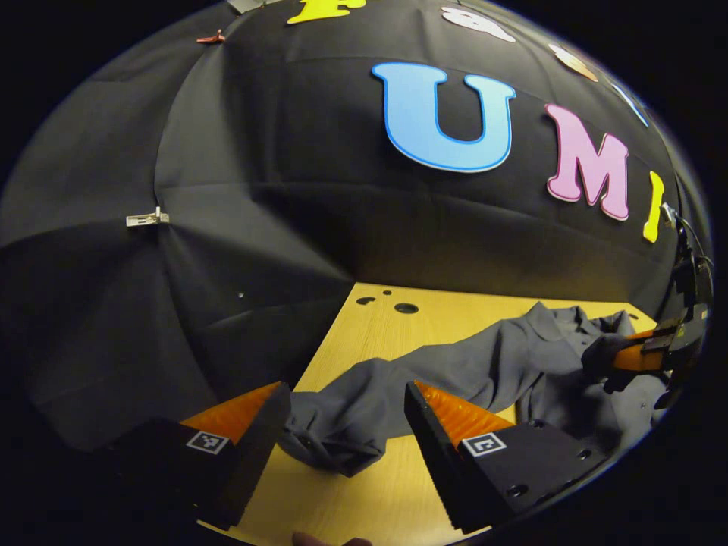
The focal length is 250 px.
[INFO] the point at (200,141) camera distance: 38.8 cm
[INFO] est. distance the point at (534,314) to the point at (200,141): 91.5 cm
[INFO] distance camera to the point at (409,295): 59.6 cm
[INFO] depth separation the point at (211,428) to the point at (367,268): 55.7 cm
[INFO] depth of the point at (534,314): 47.5 cm
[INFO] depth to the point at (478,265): 57.1 cm
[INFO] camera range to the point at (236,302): 52.4 cm
